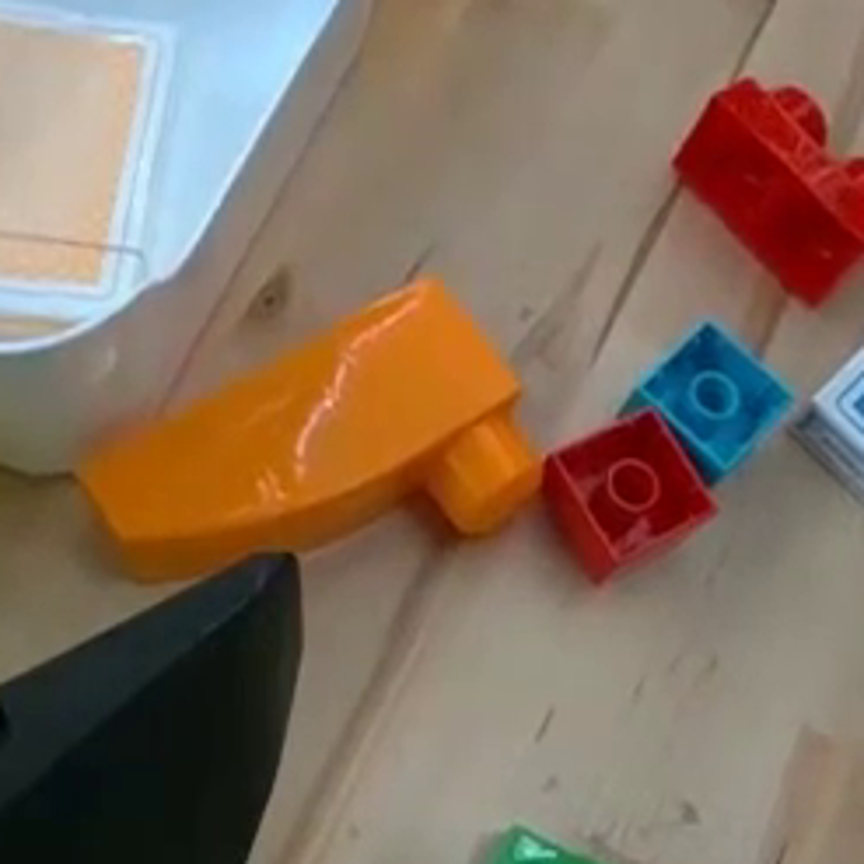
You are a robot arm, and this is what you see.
**Which of the red two-stud block near (809,208) or the small blue block near (715,390) leaves more empty space between itself and the top of the image?**
the small blue block

**If you flipped this picture across its vertical axis, on which side of the small red block near (620,487) would the red two-stud block near (809,208) be: left or right?**
left

**Which image direction, left or right, takes a centred tool away from the small blue block near (715,390)?**
left

**If I poke the red two-stud block near (809,208) on its left side, will it slide toward the centre of the photo?**
no

**Does hugging the left side of the frame give less or more clearance from the small blue block near (715,390) than hugging the right side?**
more

**In a coordinate system for this image where y increases upward, would the small red block near (620,487) get a lower y value than the red two-stud block near (809,208)?**
yes

